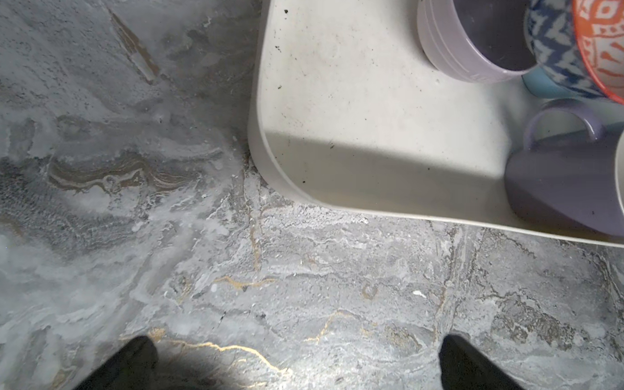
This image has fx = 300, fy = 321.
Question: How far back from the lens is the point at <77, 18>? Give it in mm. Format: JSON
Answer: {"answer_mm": 183}

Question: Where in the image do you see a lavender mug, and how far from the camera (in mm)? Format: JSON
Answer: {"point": [574, 182], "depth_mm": 254}

